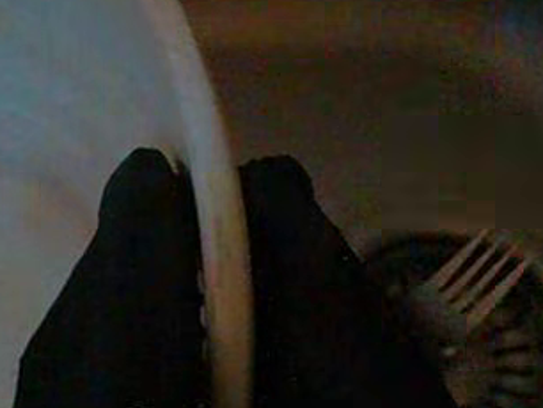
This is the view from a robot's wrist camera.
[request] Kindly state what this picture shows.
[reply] The picture shows a black two-fingered gripper at the edge of a pale dish, with a fork-like utensil at the lower right, in dim light.
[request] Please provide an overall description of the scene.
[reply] Two black gripper fingers are positioned on either side of the rim of a large, pale dish that fills the left side of the view. At the lower right, a fork-like object with pale tines lies over a dark, rounded item. The surroundings are brownish, dimly lit and somewhat blurred.
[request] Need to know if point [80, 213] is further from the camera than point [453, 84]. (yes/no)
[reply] no
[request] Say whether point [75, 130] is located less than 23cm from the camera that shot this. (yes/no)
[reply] yes
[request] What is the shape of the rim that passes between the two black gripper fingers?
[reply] The rim is curved, forming part of an arc.
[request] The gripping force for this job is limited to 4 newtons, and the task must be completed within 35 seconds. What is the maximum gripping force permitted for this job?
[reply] The maximum permitted gripping force is 4 newtons.
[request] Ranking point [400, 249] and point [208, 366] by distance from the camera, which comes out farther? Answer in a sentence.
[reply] It's point [400, 249].
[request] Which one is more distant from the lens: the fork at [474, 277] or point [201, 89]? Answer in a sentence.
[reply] The fork at [474, 277] is further.
